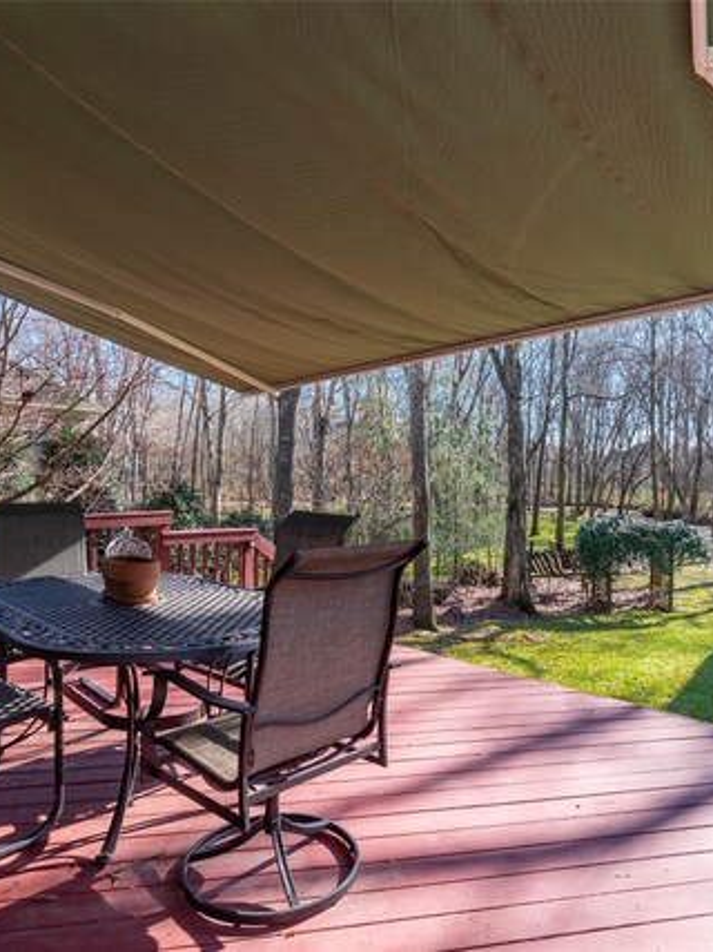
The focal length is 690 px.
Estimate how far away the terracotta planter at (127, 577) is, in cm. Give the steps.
Endpoints: (102, 580), (159, 580)
Physical size ≈ 21.6 cm
Size in the image = 159 − 102 = 57 px
Depth = focal length × physical size / size in the image = 690 × 21.6 / 57 = 261.5 cm
